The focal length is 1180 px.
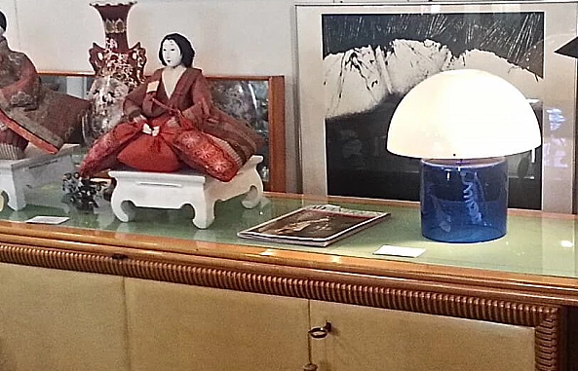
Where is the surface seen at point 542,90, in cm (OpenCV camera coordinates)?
(51, -19, 242)

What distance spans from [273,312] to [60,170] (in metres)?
0.80

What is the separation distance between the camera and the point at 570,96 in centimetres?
240

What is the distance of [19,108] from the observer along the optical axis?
2598 millimetres

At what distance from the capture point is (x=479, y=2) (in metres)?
2.45

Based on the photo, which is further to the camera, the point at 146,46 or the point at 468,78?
the point at 146,46

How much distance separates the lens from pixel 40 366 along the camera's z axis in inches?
97.1

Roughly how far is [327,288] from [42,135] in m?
0.84

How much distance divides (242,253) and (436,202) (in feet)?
1.23

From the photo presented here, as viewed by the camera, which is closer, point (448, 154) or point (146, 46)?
point (448, 154)

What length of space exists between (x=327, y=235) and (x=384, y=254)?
161 mm

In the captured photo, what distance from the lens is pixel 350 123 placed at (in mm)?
2632

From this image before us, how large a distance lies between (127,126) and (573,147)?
2.97 ft

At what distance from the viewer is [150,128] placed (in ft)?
7.84

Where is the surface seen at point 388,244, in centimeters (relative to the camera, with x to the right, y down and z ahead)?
(18, 11, 220)

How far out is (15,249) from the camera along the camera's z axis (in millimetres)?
2427

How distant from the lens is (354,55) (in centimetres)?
259

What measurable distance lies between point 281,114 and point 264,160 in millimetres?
113

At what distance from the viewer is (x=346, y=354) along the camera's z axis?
6.95 ft

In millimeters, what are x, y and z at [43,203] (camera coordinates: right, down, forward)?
(-556, 39, 2644)

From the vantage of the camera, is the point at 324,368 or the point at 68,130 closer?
the point at 324,368
